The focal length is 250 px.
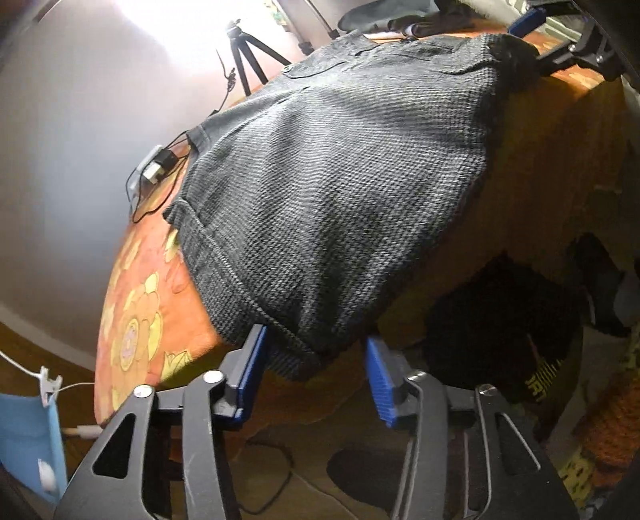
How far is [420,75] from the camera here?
0.131m

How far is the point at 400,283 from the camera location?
0.102 metres

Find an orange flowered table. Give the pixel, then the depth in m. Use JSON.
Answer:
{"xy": [135, 320], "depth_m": 0.226}

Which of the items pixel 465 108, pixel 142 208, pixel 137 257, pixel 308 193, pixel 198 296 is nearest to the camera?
pixel 465 108

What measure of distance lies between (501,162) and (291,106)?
196 millimetres

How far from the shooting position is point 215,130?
0.350m

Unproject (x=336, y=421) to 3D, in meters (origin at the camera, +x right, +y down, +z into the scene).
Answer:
(0.039, 0.302, 0.410)

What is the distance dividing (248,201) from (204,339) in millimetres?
98

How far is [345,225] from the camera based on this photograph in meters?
0.116

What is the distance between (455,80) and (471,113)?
37 mm

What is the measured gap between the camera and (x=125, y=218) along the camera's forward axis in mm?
633

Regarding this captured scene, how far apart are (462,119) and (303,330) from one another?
0.427 ft

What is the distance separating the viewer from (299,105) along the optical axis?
0.672 feet

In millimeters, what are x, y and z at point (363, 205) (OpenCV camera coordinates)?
(23, -29, 115)

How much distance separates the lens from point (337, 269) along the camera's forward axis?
11.2 centimetres

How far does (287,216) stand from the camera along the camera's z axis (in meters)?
0.137

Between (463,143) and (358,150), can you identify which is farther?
(358,150)

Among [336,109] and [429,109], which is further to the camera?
[336,109]
